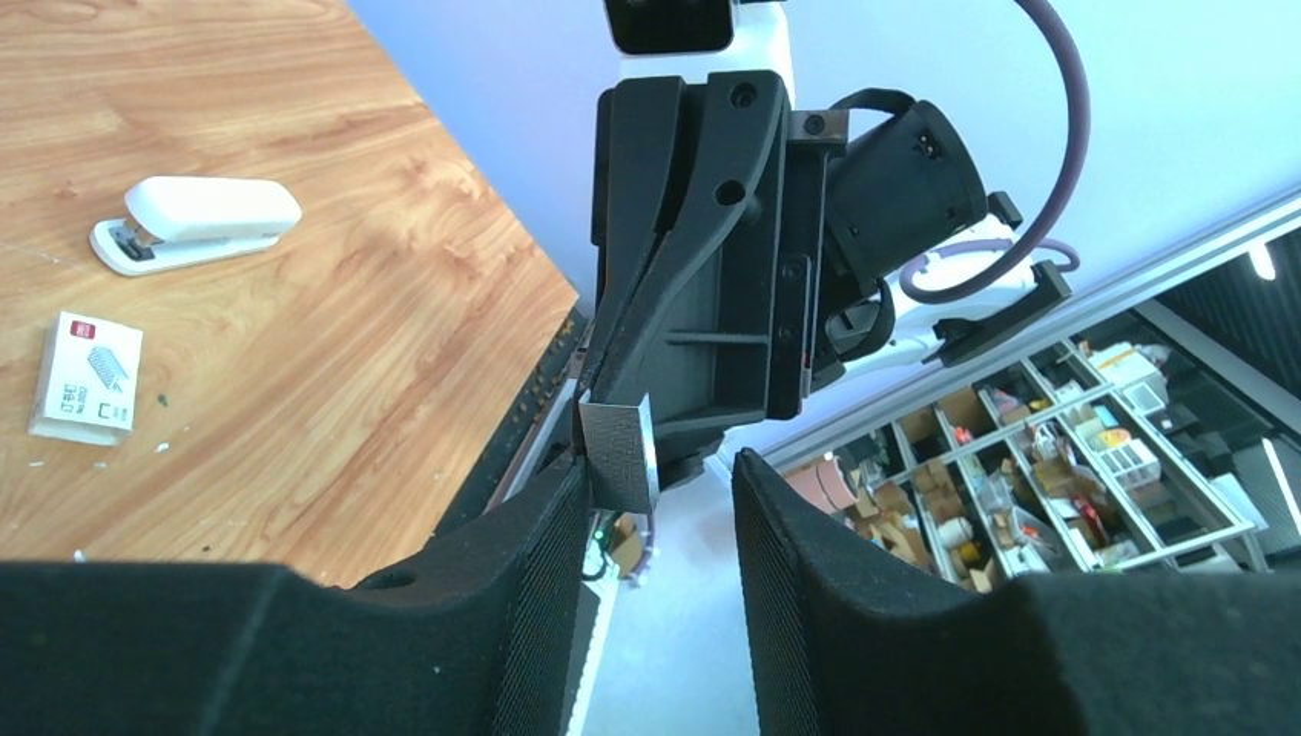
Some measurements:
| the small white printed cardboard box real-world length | 57 mm. |
